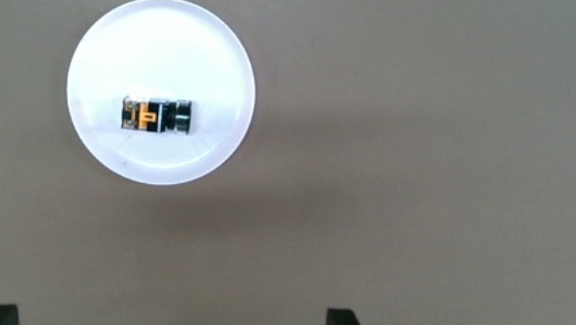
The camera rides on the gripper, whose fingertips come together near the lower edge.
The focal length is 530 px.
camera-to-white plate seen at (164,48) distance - 52.3 cm
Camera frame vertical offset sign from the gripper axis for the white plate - up
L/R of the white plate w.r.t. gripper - left
